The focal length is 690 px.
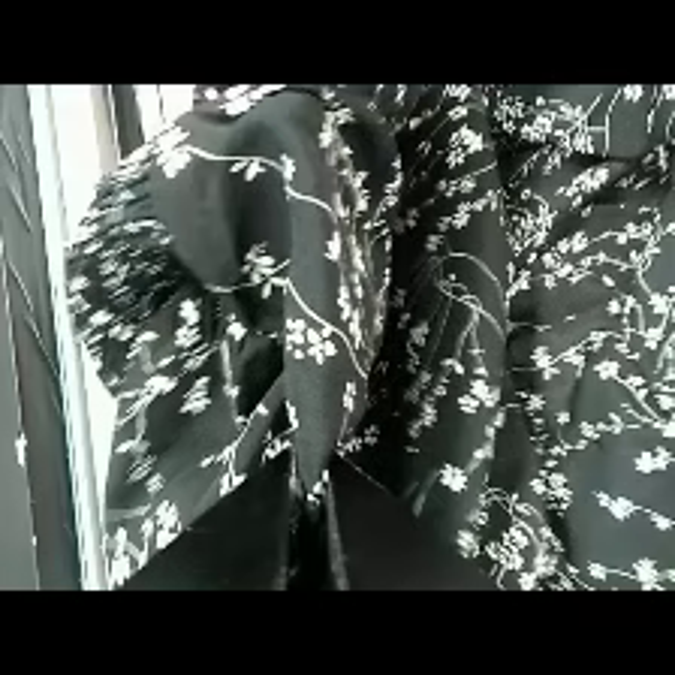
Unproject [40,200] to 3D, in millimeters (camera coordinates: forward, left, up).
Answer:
(417, 152, 106)

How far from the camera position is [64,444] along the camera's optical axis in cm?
41.5

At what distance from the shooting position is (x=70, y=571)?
41.1 cm

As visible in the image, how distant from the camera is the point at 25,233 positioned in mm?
418

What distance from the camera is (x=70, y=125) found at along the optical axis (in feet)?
1.349

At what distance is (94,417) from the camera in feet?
1.339

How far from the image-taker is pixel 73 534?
16.19 inches

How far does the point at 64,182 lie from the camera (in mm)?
413

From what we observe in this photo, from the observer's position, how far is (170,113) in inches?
15.43

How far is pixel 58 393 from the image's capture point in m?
0.416

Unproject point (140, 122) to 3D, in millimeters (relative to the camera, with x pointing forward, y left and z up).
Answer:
(399, 89, 146)
